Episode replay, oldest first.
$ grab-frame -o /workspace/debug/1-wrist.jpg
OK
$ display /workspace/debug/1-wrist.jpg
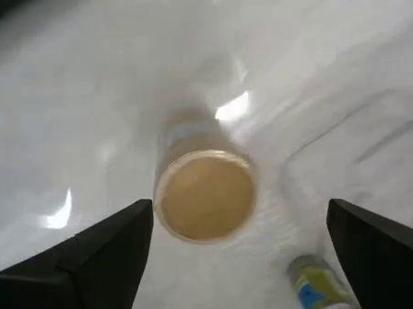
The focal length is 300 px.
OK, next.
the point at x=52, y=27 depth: 0.226 m
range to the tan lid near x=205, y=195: 0.162 m
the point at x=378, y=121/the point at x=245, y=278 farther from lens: the point at x=245, y=278
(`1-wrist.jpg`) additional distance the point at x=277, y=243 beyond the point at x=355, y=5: 0.070 m
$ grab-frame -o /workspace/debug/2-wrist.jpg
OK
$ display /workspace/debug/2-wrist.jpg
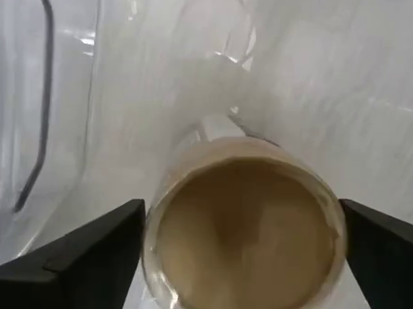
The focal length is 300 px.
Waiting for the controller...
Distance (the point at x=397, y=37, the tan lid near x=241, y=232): 0.168 m
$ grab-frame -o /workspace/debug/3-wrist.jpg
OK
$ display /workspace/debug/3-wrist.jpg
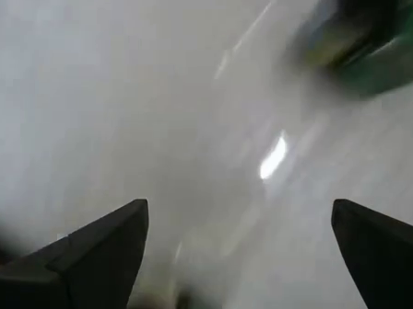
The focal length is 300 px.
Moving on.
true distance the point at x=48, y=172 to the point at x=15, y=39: 0.126 m
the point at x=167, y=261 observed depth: 0.271 m
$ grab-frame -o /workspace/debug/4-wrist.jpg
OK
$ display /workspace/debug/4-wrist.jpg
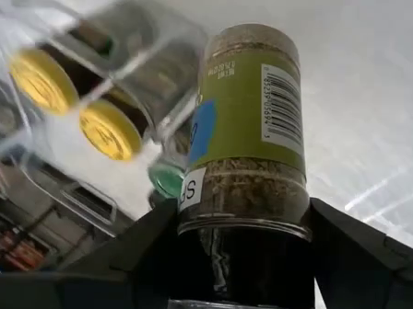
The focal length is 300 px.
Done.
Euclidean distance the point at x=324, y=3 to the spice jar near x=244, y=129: 0.145 m
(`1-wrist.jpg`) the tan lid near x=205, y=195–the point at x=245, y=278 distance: 0.207 m
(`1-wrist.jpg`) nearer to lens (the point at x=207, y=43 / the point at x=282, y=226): the point at x=207, y=43
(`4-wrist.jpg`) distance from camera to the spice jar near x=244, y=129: 0.093 m
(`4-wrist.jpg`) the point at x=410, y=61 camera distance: 0.186 m
